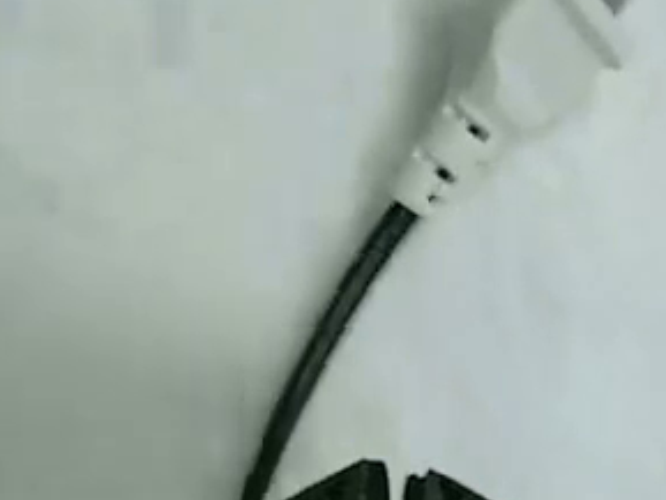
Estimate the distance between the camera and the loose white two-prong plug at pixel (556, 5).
148 mm.
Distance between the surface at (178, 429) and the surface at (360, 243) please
39 mm.
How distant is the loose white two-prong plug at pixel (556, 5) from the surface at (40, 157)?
77 mm.
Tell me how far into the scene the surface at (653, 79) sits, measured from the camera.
163 mm.
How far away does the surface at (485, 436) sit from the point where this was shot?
158 mm.
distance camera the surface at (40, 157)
158 mm.
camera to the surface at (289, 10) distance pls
161 mm.
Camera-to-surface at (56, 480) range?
155 mm.
